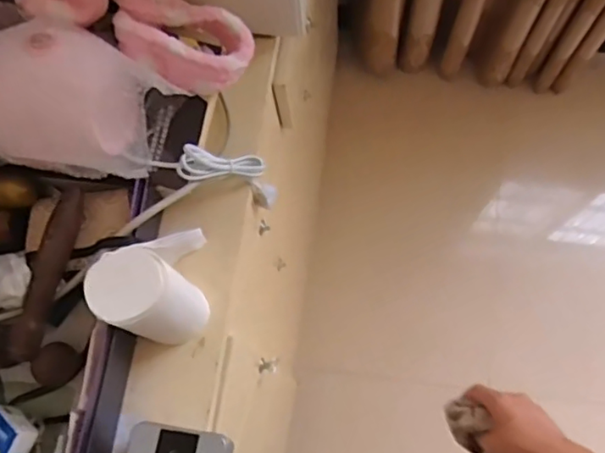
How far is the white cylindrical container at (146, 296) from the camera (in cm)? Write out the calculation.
Endpoints: (88, 271), (208, 319)
True size ≈ 11.4 cm
Size in the image = √((208 - 88)² + (319 - 271)²) = 129 px
Focal length ≈ 580 px
Distance = focal length × true size / size in the image = 580 × 11.4 / 129 = 51.3 cm
